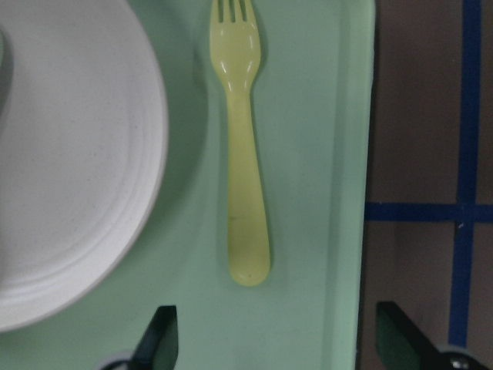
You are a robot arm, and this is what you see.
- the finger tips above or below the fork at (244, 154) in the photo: below
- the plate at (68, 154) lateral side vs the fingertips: left
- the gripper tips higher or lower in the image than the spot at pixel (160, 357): higher
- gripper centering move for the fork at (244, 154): left by 0.6 inches, up by 2.8 inches
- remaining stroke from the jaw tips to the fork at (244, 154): 1.5 inches
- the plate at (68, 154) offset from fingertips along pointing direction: 1.6 inches
